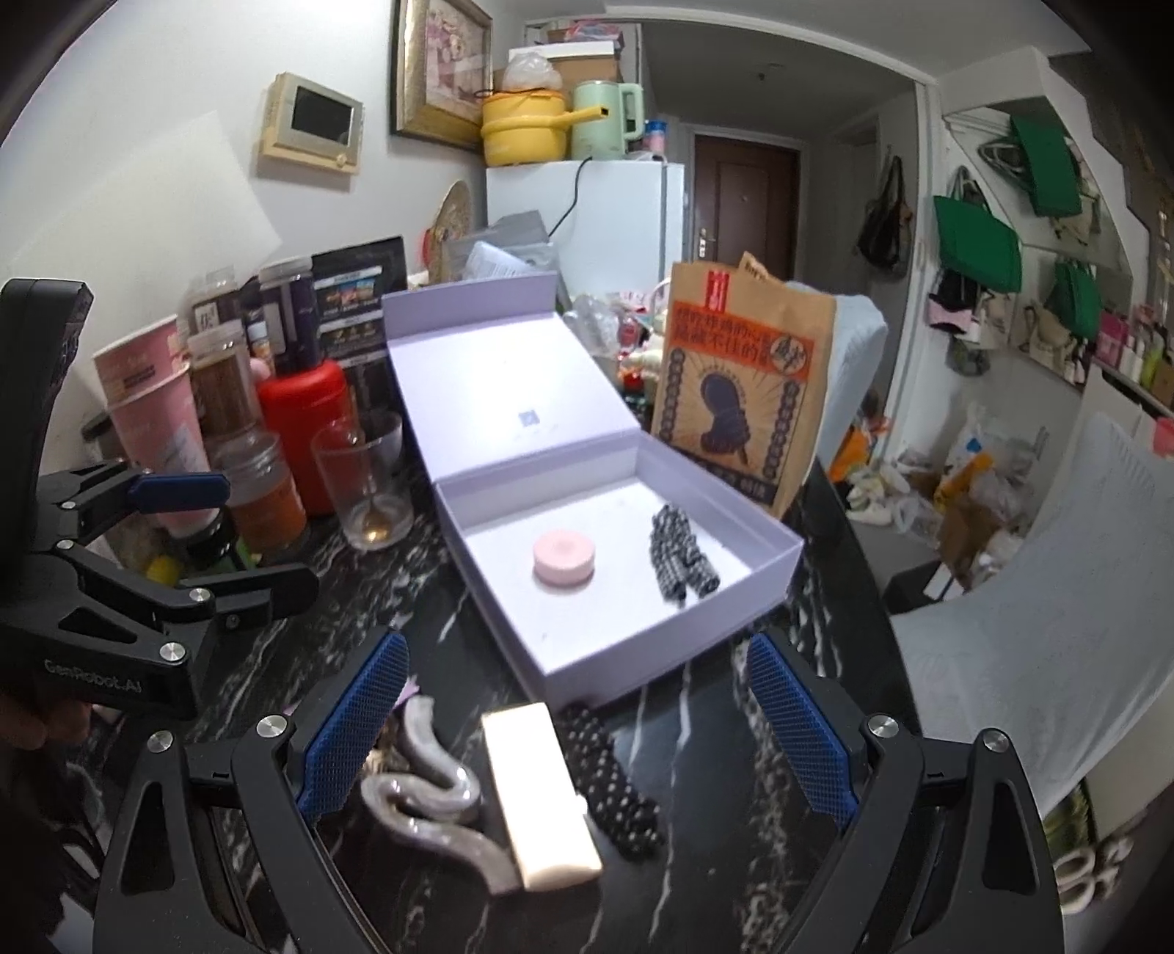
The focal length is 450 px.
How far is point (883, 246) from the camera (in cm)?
151.7
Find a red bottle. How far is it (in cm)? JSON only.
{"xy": [305, 434], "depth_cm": 38.4}
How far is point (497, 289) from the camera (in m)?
0.50
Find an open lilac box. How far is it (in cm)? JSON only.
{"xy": [661, 665], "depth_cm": 28.2}
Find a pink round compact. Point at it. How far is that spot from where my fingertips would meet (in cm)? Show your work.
Where the fingertips would meet: at (582, 625), depth: about 12.9 cm
Pink round compact: at (563, 558), depth: about 35.3 cm
Forward = object depth - fingertip depth = 35.3 - 12.9 = 22.4 cm
Right of the fingertips: about -1.2 cm
Down from the fingertips: about 0.9 cm
Straight-line distance = sqrt(forward^2 + right^2 + down^2) = sqrt(22.4^2 + (-1.2)^2 + 0.9^2) = 22.5 cm
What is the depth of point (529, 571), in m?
0.37
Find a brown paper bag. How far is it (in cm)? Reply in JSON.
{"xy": [742, 382], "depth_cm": 38.0}
